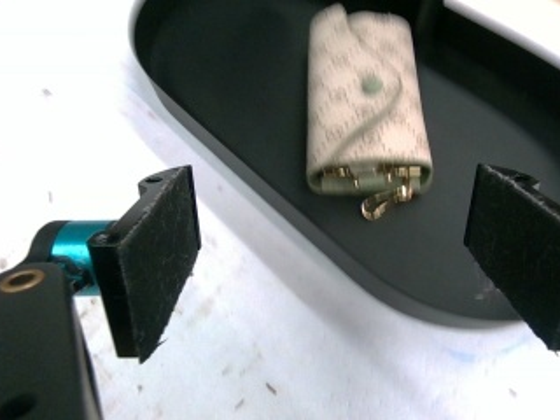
Looking at the spot at pixel <506, 263> and the spot at pixel <389, 100>, the camera sits closer to the spot at pixel <506, 263>.
The nearer to the camera, of the spot at pixel <296, 214> and the spot at pixel <490, 98>, is the spot at pixel <296, 214>.
Straight-line distance, the spot at pixel <419, 268> to the spot at pixel <473, 174>: 6.3 centimetres.
Given the spot at pixel <209, 389> and the spot at pixel <473, 174>, the farther one from the lens is the spot at pixel <473, 174>.
